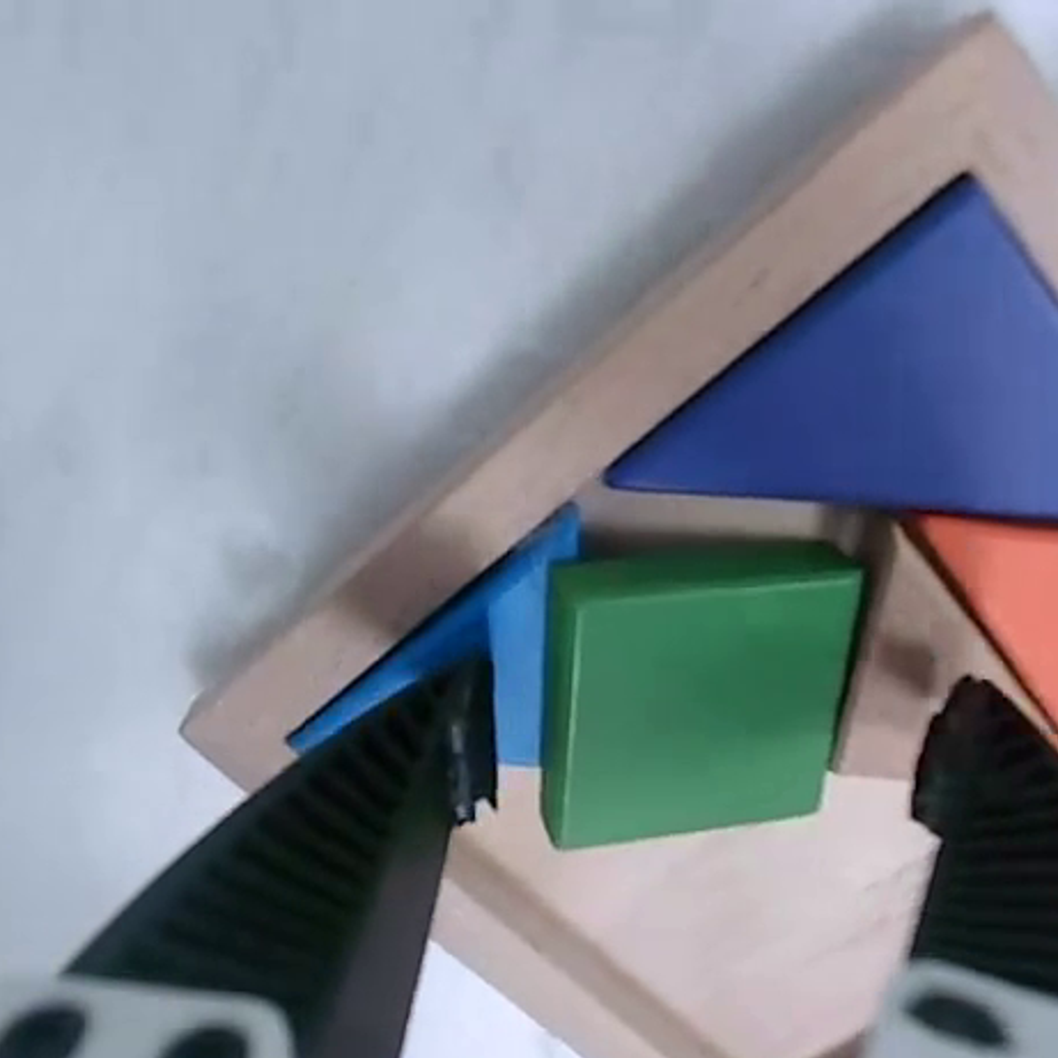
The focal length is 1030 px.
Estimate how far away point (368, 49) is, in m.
0.104
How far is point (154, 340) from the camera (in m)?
0.117
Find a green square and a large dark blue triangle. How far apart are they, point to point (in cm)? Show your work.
Green square: at (696, 689), depth ~ 12.1 cm
Large dark blue triangle: at (939, 368), depth ~ 10.8 cm
Difference in the image plane ~ 4.2 cm
Depth difference = 12.1 - 10.8 = 1.3 cm
Distance = sqrt(difference in the image plane**2 + depth difference**2) = sqrt(4.2**2 + 1.3**2) = 4.4 cm
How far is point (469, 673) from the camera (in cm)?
12.0
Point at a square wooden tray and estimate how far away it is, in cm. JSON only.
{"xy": [595, 425], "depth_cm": 11.2}
